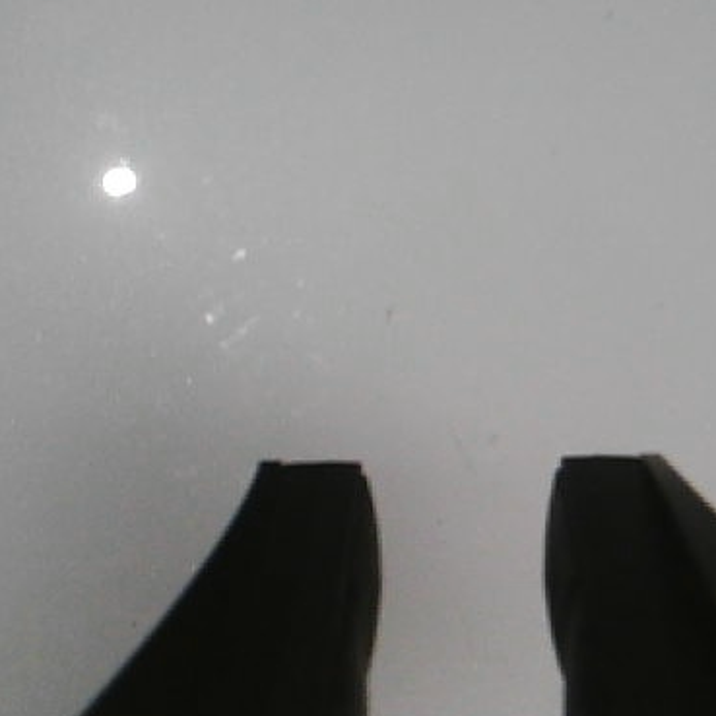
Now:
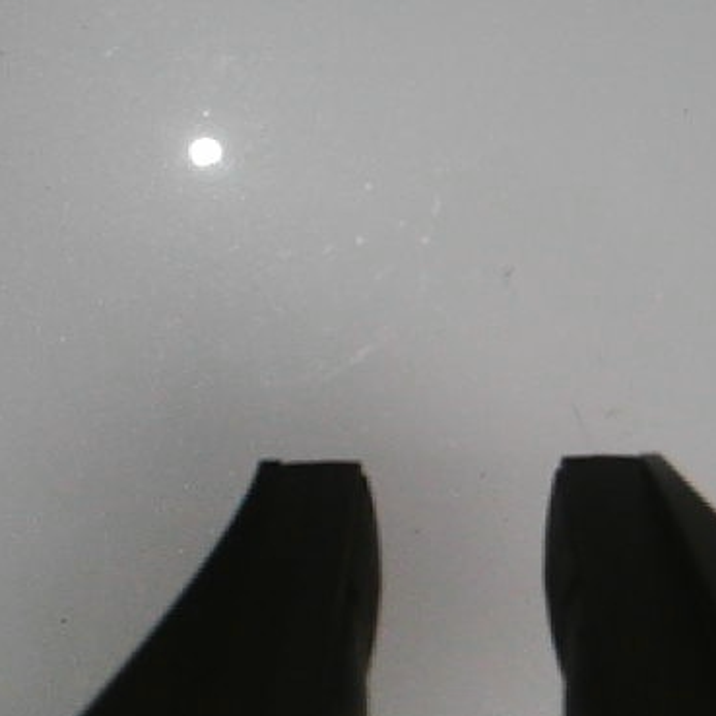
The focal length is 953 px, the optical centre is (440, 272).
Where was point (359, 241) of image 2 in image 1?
[270, 269]
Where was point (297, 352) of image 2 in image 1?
[210, 383]
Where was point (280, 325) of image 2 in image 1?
[191, 356]
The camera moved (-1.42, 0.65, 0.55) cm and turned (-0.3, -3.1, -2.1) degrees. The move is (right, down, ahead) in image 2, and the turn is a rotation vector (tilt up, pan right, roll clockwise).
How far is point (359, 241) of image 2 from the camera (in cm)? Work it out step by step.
Match in image 1: (270, 269)
Lens distortion: small
Corrected for the turn = (270, 269) rotated by (0.3, 3.1, 2.1) degrees = (323, 259)
Shift in x = 323 − 359 = -36 px
Pixels from centre = 323 − 440 = -117 px
Depth = (focal length × move right − pixels from centre × move ahead) / shift = (953 × (-1.42) − (-117) × 0.55) / (-36) = (-1353.26 − (-64.35)) / (-36) = -1288.91 / (-36) = 35.8 cm
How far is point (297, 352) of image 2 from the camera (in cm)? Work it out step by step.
Match in image 1: (210, 383)
Lens distortion: small
Corrected for the turn = (210, 383) rotated by (0.3, 3.1, 2.1) degrees = (260, 369)
Shift in x = 260 − 297 = -37 px
Pixels from centre = 260 − 440 = -180 px
Depth = (focal length × move right − pixels from centre × move ahead) / shift = (953 × (-1.42) − (-180) × 0.55) / (-37) = (-1353.26 − (-99)) / (-37) = -1254.26 / (-37) = 33.9 cm
